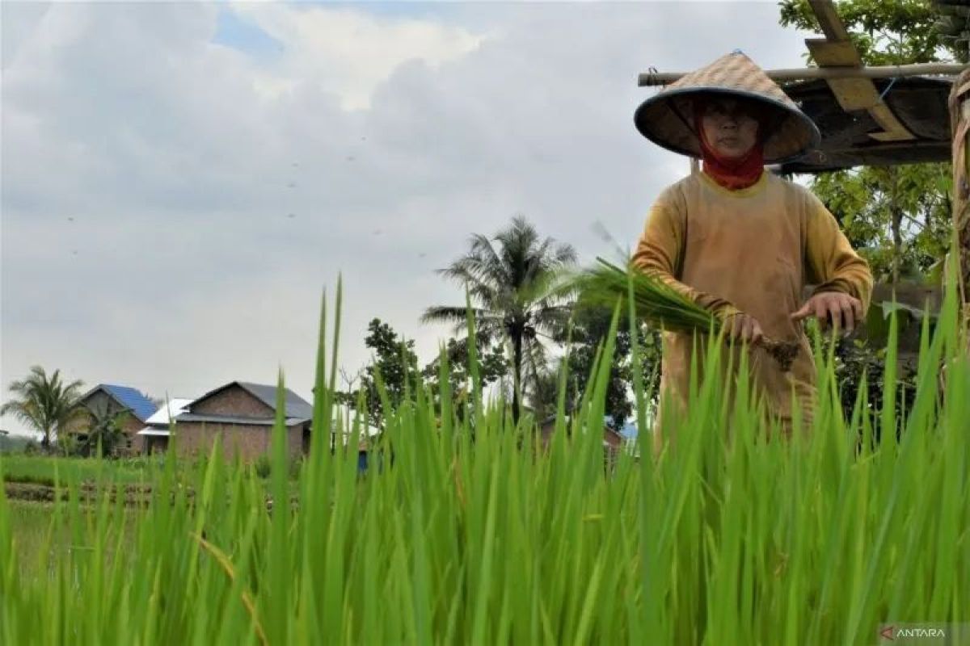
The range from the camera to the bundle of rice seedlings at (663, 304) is 12 ft.
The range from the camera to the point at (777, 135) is 14 ft.
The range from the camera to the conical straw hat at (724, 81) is 13 ft.
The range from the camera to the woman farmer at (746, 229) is 13 ft.
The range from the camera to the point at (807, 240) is 14 ft.
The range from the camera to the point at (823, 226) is 14 ft.
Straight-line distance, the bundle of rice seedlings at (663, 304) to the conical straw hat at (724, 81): 2 ft.
